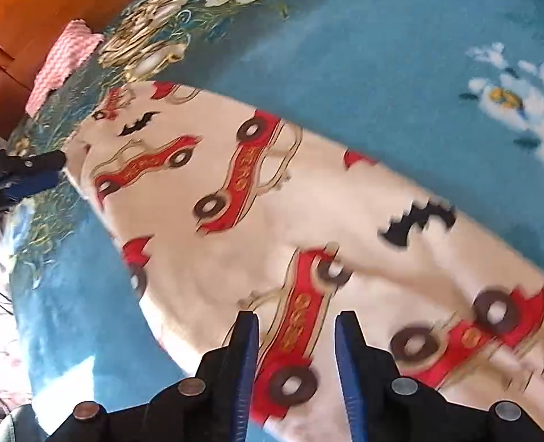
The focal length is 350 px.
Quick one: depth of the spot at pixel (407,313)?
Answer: 0.149 m
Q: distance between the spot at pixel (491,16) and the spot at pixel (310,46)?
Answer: 0.161 m
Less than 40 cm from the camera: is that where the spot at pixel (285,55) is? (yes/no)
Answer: Yes
